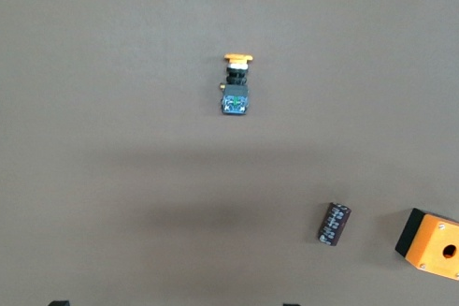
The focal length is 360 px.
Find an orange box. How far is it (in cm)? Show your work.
Location: (439, 244)
Edges: (427, 271), (448, 220)
Size in pixels = sqrt((448 - 427)**2 + (271 - 220)**2) = 55 px
True size ~ 8.2 cm
Distance from the camera = focal length * true size / size in pixels = 360 * 8.2 / 55 = 53.7 cm
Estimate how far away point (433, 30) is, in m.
0.504
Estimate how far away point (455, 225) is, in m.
0.518
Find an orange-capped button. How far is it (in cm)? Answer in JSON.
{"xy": [236, 86], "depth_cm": 49.6}
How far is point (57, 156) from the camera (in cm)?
54.4
